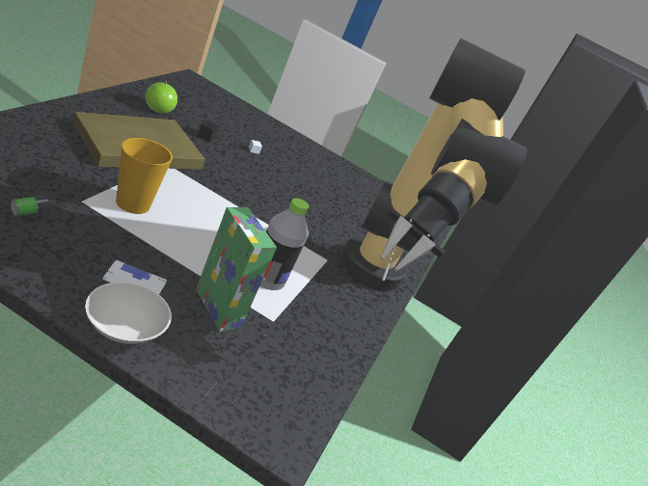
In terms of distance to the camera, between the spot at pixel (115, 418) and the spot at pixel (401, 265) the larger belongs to the spot at pixel (115, 418).
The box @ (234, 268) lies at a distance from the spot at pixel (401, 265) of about 9.5 in.
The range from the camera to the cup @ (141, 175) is 40.3 in.
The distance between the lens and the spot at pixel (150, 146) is 42.5 in.
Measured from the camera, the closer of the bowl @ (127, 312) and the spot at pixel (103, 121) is the bowl @ (127, 312).
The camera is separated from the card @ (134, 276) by 37.3 in.
